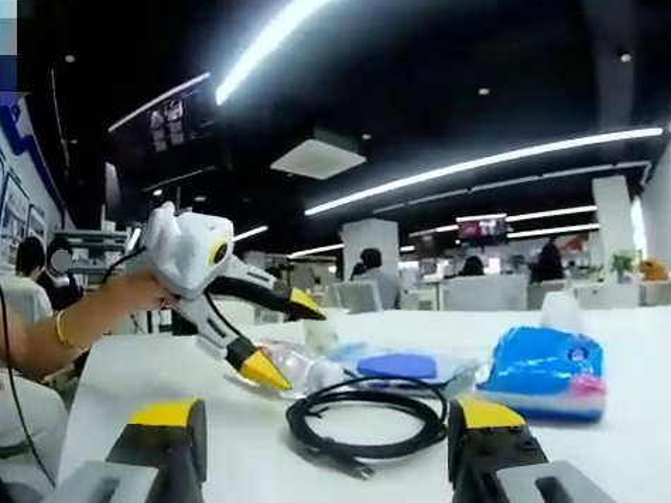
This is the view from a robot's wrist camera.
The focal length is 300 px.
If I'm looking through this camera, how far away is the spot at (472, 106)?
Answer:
3.09 m.
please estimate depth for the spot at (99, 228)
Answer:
3.96 m.
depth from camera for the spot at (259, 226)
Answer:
5.63 m.
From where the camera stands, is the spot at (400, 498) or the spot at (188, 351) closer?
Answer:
The spot at (400, 498).
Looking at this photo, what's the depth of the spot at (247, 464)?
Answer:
0.16 m.
